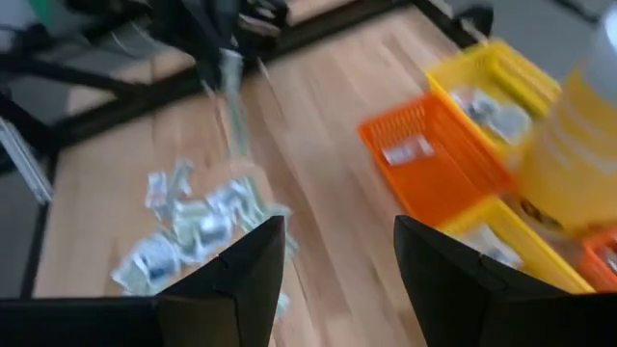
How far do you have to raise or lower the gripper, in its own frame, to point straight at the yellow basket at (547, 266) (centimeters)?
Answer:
The up/down offset of the yellow basket at (547, 266) from the tool axis, in gripper coordinates, is 12.3 cm down.
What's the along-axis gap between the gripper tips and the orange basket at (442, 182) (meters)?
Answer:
Projected onto the approach axis, the distance from the fingertips to the orange basket at (442, 182) comes to 0.263 m.
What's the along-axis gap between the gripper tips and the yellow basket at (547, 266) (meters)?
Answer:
Projected onto the approach axis, the distance from the fingertips to the yellow basket at (547, 266) comes to 0.138 m.
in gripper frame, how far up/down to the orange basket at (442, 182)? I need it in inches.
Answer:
The gripper's vertical error to the orange basket at (442, 182), expressed in its own frame, is 3.6 in down.
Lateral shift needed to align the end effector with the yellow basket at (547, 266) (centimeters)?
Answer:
Compared with the fingertips, the yellow basket at (547, 266) sits off to the side by 20.1 cm right.
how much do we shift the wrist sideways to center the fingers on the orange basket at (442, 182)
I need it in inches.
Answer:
Seen from the wrist camera, the orange basket at (442, 182) is offset from the fingertips by 5.8 in right.
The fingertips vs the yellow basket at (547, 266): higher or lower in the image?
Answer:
The fingertips are higher in the image.
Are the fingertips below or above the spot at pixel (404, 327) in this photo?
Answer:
The fingertips appear above the spot at pixel (404, 327) in the photo.
